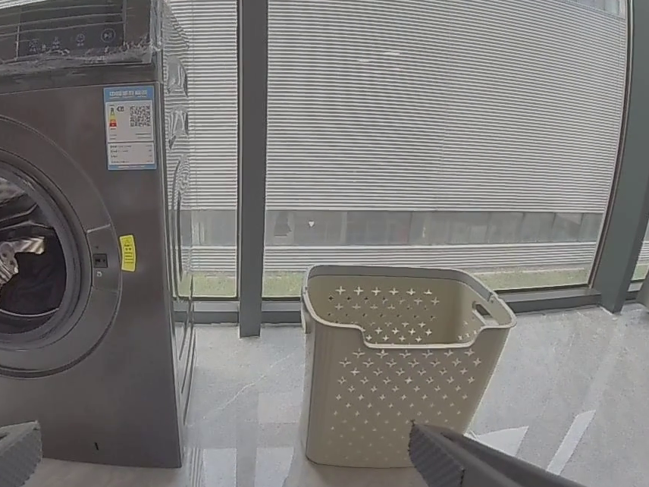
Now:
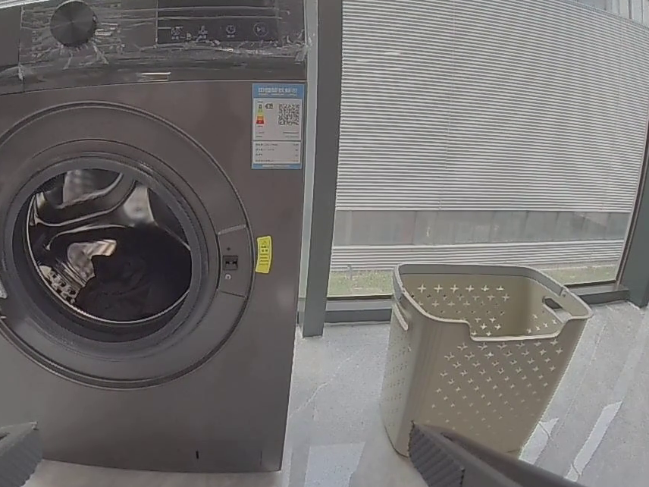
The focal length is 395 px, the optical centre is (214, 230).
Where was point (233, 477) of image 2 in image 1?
[135, 471]
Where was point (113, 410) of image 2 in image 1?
[16, 398]
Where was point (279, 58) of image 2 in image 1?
[125, 61]
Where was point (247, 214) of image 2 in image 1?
[109, 214]
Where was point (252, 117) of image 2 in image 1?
[106, 120]
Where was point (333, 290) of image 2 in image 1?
[271, 291]
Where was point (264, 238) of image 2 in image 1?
[127, 237]
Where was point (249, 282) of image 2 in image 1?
[118, 280]
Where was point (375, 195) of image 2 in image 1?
[313, 194]
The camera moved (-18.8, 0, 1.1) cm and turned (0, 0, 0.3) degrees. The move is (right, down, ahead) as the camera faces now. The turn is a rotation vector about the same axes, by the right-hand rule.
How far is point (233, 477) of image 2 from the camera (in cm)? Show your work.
Same point in image 1: (135, 471)
Lens distortion: too large to triangulate
Depth by eye ≈ 68.8 cm
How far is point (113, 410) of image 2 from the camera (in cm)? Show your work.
Same point in image 1: (16, 398)
Lens distortion: too large to triangulate
Depth by eye ≈ 64.1 cm
